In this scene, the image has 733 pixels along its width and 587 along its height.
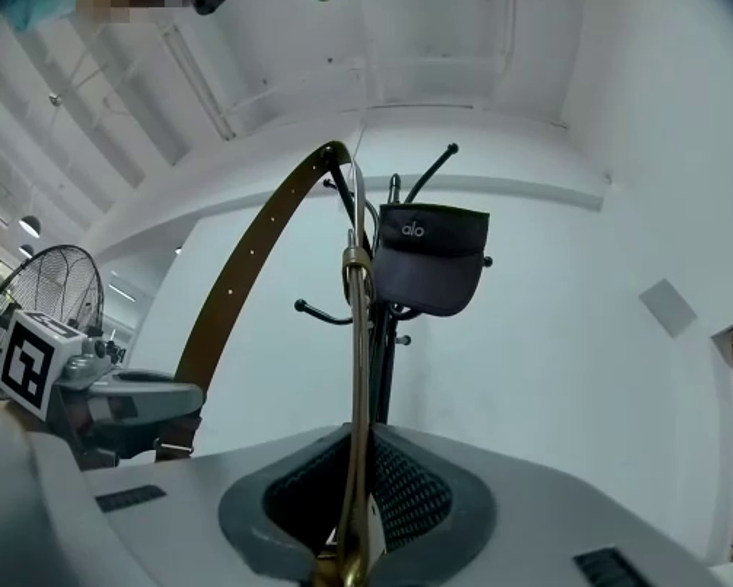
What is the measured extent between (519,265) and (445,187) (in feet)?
1.58

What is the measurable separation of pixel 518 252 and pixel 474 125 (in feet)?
3.26

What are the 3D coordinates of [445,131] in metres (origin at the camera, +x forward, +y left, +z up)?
(1.115, -0.456, 0.950)

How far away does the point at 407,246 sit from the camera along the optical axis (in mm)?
255

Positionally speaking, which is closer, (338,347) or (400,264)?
(400,264)

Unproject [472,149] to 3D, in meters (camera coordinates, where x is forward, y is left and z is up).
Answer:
(0.983, -0.543, 0.750)

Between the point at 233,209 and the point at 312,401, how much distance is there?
46.31 inches

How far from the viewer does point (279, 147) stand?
1.38 m

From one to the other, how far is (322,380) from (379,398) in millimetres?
348

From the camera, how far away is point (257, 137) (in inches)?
64.11

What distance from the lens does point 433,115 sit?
125.2cm

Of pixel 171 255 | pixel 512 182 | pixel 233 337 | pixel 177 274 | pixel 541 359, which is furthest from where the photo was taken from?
pixel 171 255

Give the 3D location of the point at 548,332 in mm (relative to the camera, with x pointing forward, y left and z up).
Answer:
(540, -540, -105)

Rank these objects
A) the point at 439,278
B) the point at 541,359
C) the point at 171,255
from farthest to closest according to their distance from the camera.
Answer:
the point at 171,255 → the point at 541,359 → the point at 439,278

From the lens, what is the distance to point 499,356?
53.8 cm

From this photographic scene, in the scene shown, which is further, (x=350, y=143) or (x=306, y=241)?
(x=350, y=143)

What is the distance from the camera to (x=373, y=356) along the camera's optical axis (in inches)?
11.93

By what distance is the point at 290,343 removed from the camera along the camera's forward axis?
0.66m

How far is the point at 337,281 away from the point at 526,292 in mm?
623

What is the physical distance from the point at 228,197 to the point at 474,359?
58.55 inches

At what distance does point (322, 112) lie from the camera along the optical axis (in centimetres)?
158.1

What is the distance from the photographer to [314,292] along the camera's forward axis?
2.438 feet

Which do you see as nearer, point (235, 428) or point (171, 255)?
point (235, 428)
